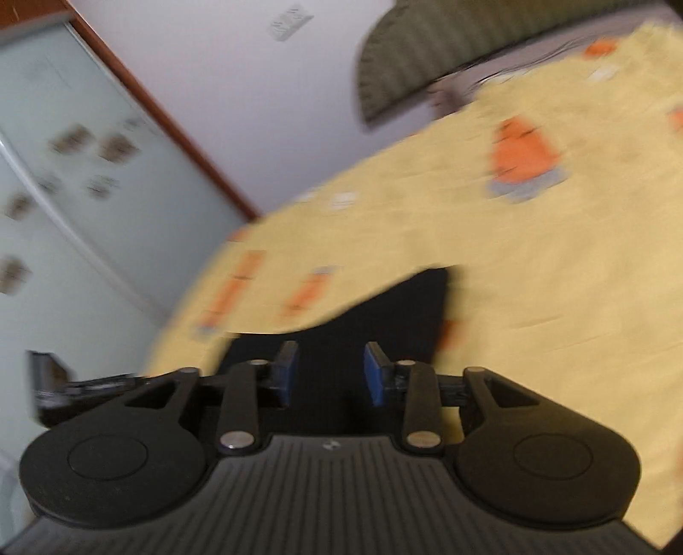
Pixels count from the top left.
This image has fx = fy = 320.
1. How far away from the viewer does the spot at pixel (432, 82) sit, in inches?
Roughly 38.2 inches from the viewpoint.
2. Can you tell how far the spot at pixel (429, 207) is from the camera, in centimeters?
Depth: 38.0 centimeters.
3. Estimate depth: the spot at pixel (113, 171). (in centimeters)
I'd say 102.6 centimeters.
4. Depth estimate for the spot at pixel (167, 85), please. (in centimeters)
115.7 centimeters, roughly.
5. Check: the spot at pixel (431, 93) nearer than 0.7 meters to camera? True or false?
False
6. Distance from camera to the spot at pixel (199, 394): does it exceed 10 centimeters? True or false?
False
